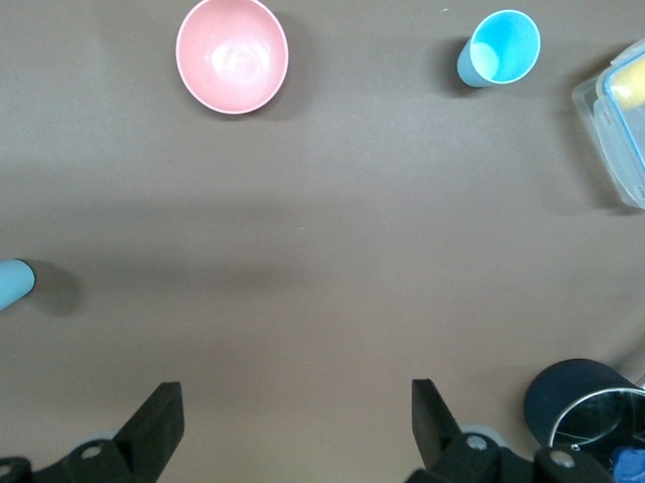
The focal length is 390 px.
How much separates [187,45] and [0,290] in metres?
0.41

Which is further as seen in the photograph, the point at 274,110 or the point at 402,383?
the point at 402,383

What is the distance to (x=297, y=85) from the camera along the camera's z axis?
0.52m

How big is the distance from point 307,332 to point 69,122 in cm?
45.1

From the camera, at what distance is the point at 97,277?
0.58m

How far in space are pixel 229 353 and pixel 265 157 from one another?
30.5 centimetres

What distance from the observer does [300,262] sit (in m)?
0.57

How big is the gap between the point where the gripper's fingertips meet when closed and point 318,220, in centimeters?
40.2

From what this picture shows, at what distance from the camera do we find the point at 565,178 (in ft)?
1.75

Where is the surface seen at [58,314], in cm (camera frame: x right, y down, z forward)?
(-41.2, 11.1, 59.9)

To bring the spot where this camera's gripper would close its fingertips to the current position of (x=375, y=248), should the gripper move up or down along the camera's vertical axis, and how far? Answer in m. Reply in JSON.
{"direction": "up", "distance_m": 0.053}

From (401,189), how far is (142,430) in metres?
0.47

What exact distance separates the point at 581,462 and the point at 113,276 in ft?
2.03

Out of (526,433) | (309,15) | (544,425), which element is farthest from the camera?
(526,433)

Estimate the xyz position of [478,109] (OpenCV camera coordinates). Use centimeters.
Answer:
(20.4, -17.9, 51.6)

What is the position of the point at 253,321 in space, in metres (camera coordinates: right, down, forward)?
(-0.109, 0.119, 0.592)

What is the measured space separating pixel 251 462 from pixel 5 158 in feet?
1.96

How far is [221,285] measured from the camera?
1.906 feet

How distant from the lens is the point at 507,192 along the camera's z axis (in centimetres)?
53.9

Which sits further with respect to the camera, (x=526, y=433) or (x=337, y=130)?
(x=526, y=433)

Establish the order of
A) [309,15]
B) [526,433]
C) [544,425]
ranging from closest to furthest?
[309,15], [544,425], [526,433]

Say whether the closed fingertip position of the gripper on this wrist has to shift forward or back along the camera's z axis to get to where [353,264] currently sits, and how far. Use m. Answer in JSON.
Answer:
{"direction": "forward", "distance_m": 0.404}

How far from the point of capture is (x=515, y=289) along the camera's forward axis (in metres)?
0.57

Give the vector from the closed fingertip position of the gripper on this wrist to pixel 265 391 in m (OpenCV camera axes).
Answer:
(-0.084, 0.177, 0.454)

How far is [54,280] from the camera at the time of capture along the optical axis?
0.59 meters

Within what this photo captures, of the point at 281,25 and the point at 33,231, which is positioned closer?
the point at 281,25

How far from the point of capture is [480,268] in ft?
1.85
